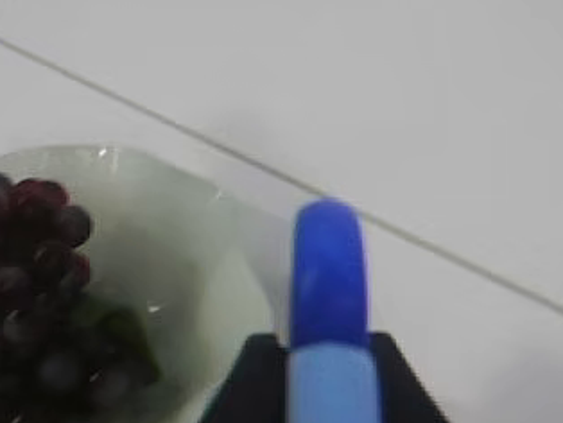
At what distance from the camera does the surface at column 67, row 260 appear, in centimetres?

Close to 36.9cm.

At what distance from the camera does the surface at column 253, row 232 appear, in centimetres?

Close to 45.7cm.

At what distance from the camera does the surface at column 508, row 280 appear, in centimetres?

Close to 41.0cm.

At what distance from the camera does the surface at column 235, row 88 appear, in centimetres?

Close to 53.7cm.

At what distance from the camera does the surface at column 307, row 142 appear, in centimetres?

Close to 49.5cm.

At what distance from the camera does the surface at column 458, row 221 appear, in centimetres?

Close to 43.9cm.

